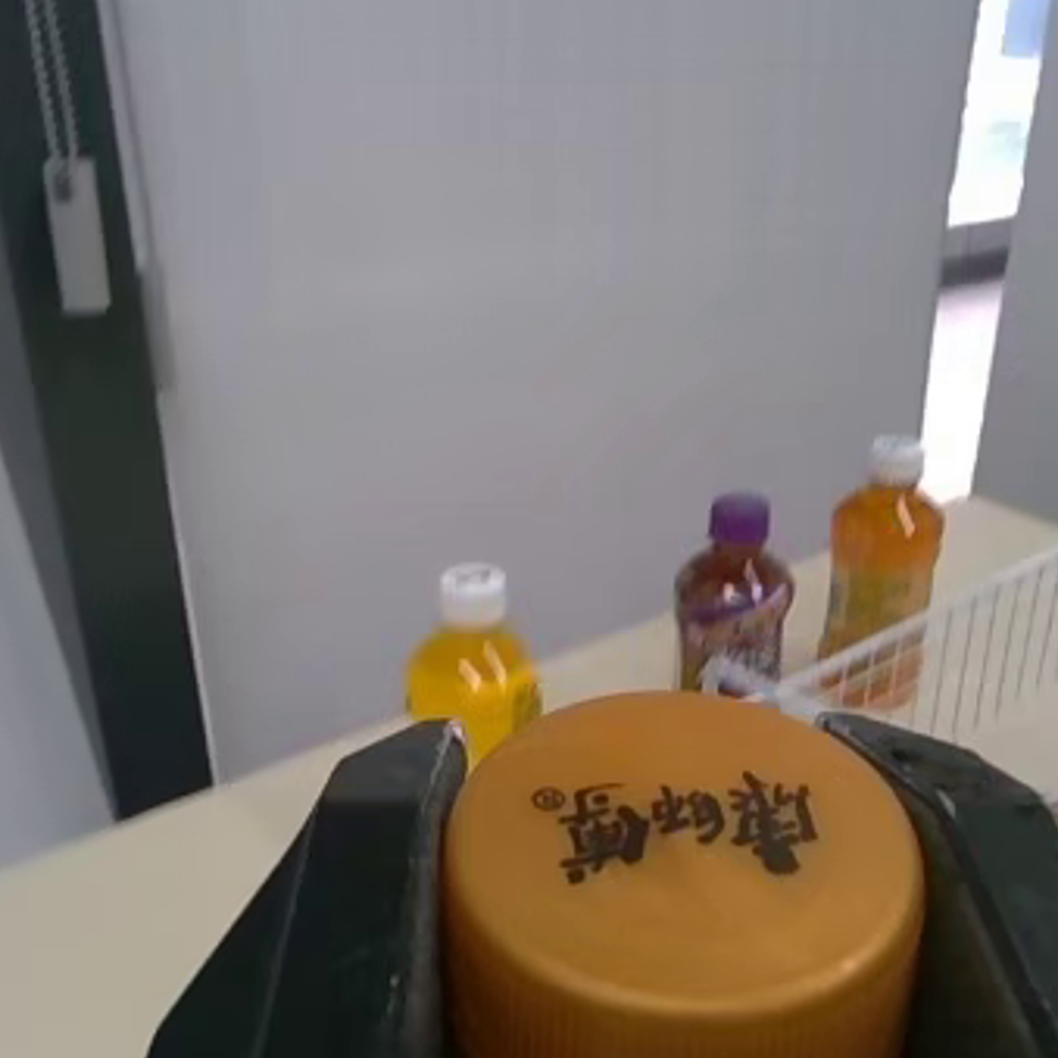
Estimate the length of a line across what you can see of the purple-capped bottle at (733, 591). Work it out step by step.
Real size ≈ 5.8 cm
Opposite edges: (675, 591), (794, 591)
Apparent size = 794 − 675 = 119 px
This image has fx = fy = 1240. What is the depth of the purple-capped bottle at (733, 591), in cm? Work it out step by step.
Depth = focal length × real size / apparent size = 1240 × 5.8 / 119 = 60.4 cm
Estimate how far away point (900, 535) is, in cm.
66.4
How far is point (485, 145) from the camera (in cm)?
77.9
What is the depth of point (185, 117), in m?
0.666
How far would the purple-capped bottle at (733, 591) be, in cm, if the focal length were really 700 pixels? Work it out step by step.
Depth = focal length × real size / apparent size = 700 × 5.8 / 119 = 34.1 cm
